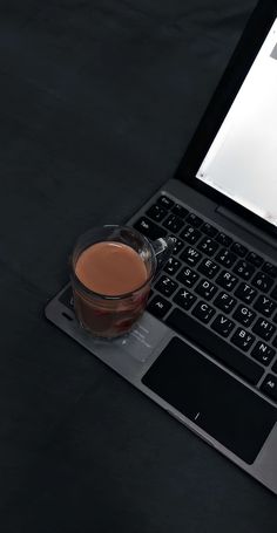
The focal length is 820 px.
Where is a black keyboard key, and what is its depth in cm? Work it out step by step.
Position in the image: (215, 346)
Edges: (169, 314), (259, 377)
Size in pixels = sqrt((259 - 169)^2 + (377 - 314)^2) = 110 px
Physical size: about 8.3 cm
Distance from the camera = focal length * physical size / size in pixels = 820 * 8.3 / 110 = 61.9 cm
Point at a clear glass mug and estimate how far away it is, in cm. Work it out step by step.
Position in the image: (121, 305)
Edges: (92, 334), (139, 233)
Size in pixels = sqrt((139 - 92)^2 + (334 - 233)^2) = 111 px
Physical size: about 8.2 cm
Distance from the camera = focal length * physical size / size in pixels = 820 * 8.2 / 111 = 60.6 cm
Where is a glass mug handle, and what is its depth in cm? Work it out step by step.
Position in the image: (162, 251)
Edges: (156, 274), (167, 237)
Size in pixels = sqrt((167 - 156)^2 + (274 - 237)^2) = 39 px
Physical size: about 3.0 cm
Distance from the camera = focal length * physical size / size in pixels = 820 * 3.0 / 39 = 63.1 cm
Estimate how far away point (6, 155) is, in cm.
70.1
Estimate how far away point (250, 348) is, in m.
0.618
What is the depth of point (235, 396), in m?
0.606
